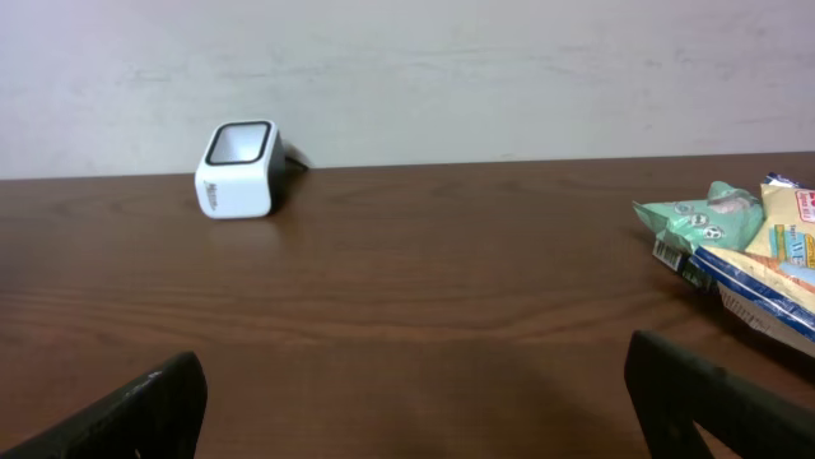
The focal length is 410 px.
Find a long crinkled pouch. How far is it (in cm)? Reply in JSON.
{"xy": [717, 222], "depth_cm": 34.4}
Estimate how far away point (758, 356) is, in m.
0.292
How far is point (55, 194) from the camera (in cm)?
60.5
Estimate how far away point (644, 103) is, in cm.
55.7
